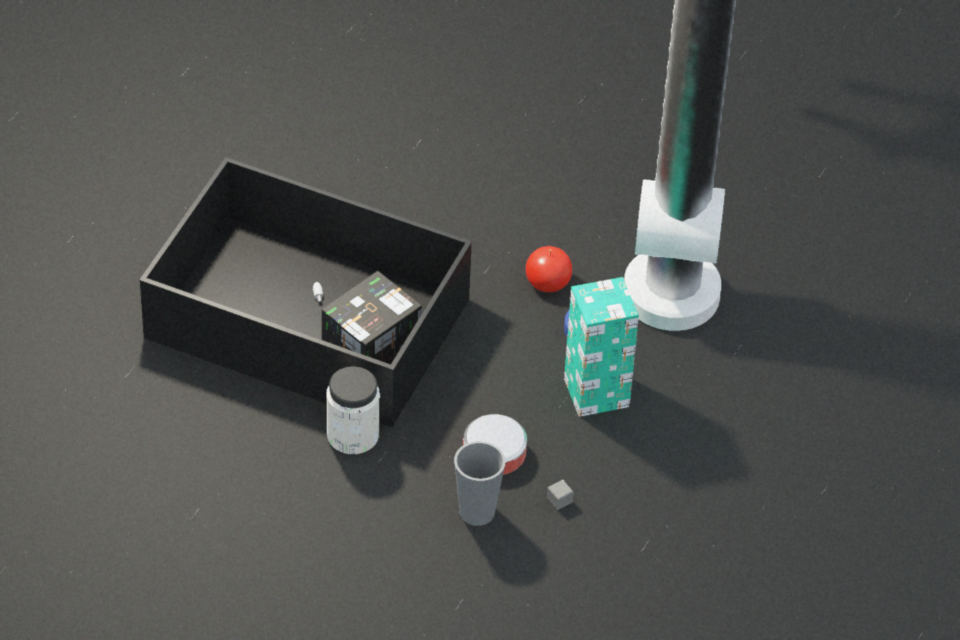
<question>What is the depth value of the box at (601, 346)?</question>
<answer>Approximately 14.0ft.</answer>
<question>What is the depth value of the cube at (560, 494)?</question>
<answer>Approximately 13.9ft.</answer>
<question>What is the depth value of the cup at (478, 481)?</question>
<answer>Approximately 13.6ft.</answer>
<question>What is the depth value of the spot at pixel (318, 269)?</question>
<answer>Approximately 14.9ft.</answer>
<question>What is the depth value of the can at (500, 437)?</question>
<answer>Approximately 14.1ft.</answer>
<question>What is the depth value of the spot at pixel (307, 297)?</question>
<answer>Approximately 14.8ft.</answer>
